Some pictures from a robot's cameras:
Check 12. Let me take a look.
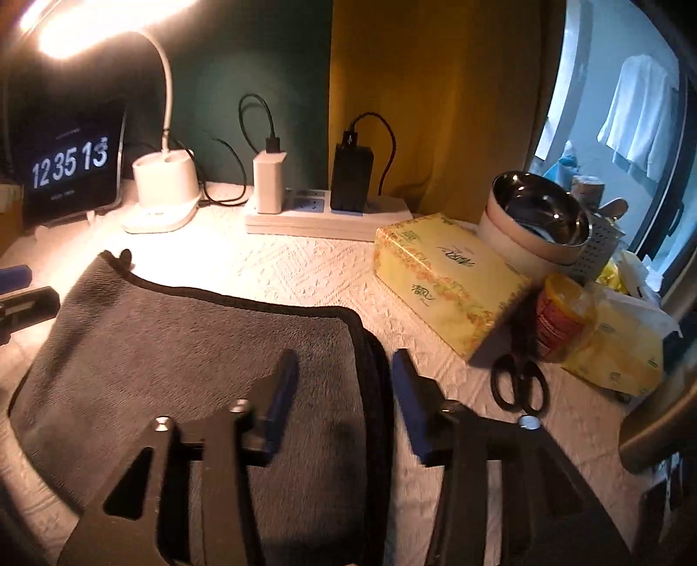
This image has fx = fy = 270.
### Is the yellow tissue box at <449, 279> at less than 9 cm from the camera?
No

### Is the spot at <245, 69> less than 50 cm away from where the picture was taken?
Yes

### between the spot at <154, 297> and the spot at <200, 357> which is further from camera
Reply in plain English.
I think the spot at <154, 297>.

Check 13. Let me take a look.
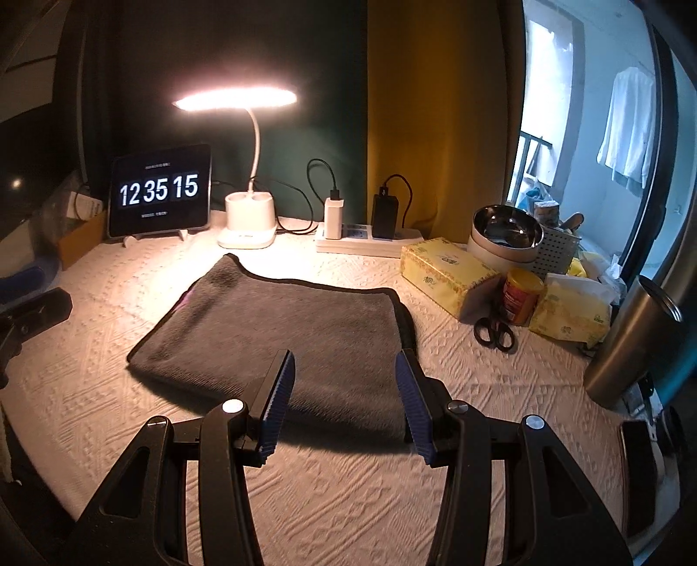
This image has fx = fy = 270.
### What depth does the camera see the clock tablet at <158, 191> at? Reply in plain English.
That's 42.4 cm.

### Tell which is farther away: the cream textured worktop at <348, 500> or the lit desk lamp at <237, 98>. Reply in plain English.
The lit desk lamp, it's more distant.

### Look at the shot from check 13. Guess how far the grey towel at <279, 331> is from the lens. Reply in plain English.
I'd say 28.2 cm.

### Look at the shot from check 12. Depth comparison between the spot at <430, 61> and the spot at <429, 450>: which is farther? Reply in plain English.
I think the spot at <430, 61>.

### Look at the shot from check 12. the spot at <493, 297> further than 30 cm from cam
No

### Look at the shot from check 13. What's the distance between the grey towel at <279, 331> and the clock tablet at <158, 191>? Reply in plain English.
My estimate is 41.7 cm.

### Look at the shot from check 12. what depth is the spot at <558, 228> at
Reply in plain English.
That's 21.2 cm.

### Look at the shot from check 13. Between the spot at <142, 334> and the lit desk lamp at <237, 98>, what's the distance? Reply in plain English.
I'd say 31.4 cm.

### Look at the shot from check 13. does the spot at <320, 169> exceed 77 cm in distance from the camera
No

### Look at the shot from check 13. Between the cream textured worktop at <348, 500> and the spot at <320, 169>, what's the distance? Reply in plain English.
Looks like 47.6 cm.

